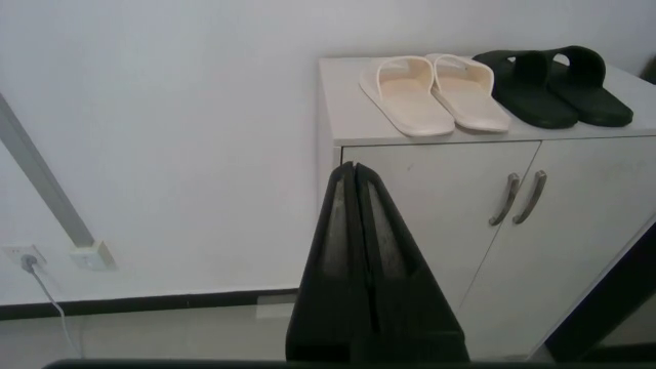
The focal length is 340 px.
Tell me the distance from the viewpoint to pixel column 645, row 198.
0.424 m
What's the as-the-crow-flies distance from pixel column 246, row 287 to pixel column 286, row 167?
0.387 m
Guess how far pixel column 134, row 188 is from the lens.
0.618 m
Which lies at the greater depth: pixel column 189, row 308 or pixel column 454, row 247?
pixel column 189, row 308
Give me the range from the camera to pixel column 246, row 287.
0.842 m
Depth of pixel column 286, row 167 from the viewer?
0.625 m
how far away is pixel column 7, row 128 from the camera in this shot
0.515 m
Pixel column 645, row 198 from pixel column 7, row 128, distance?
0.929 m
